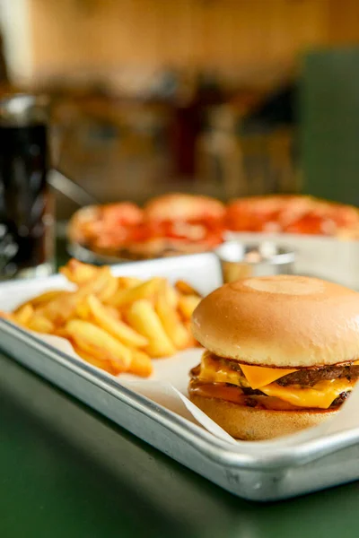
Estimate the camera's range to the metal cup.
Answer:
992 mm
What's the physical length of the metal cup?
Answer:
64 mm
